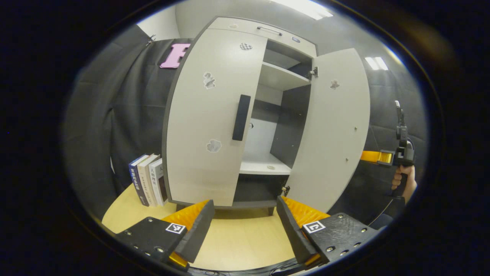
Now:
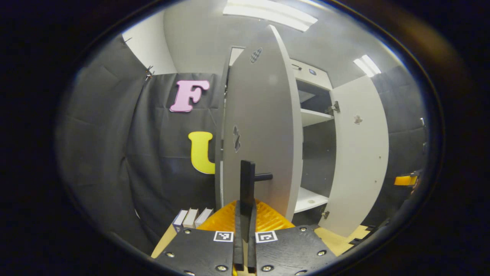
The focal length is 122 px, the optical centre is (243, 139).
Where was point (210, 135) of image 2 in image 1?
hidden
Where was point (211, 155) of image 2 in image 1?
hidden
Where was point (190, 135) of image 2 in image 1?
hidden
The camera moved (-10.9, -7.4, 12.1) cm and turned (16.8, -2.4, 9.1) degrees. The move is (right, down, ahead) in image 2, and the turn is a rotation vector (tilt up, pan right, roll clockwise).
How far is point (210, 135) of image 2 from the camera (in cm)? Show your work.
In image 1: hidden, so can't triangulate
Depth by eye ≈ 41.9 cm
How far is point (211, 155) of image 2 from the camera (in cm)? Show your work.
In image 1: hidden, so can't triangulate
Depth by eye ≈ 41.1 cm
